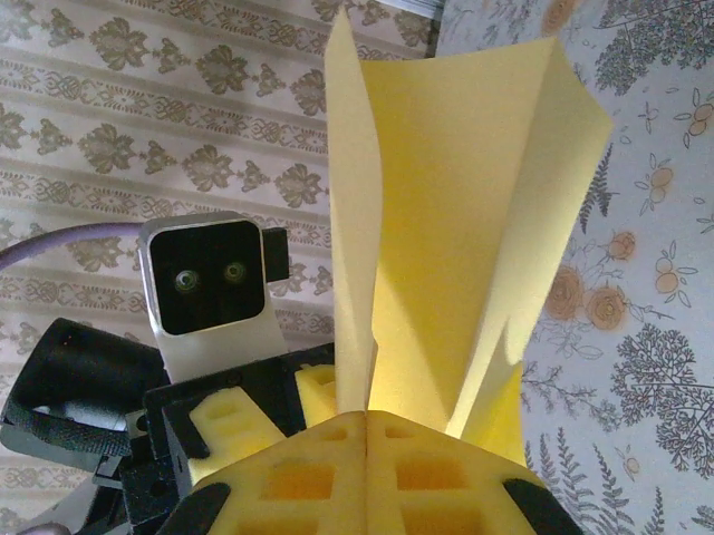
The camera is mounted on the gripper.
The camera sees the surface at (681, 408) at a depth of 22 cm.
The distance between the camera and the surface at (58, 321) comes out to 22 cm.
The surface at (205, 32) is at a depth of 62 cm.
